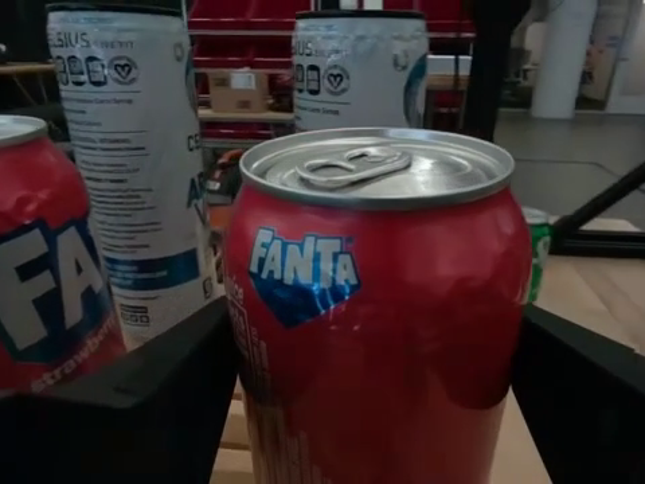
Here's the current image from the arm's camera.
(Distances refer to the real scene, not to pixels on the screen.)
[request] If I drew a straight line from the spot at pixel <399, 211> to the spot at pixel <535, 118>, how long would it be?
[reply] 6.86 meters
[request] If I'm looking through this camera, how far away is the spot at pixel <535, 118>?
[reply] 6.00 meters
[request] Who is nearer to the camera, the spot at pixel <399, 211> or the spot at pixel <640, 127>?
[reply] the spot at pixel <399, 211>
